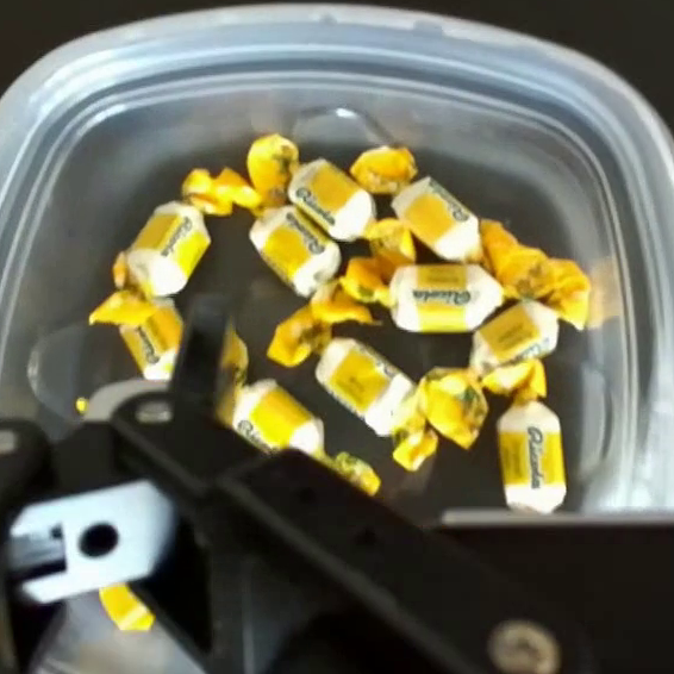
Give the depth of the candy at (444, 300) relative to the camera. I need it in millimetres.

approximately 220 millimetres

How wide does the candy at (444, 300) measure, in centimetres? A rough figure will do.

approximately 2 centimetres

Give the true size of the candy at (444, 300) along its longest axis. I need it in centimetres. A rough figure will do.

approximately 3 centimetres

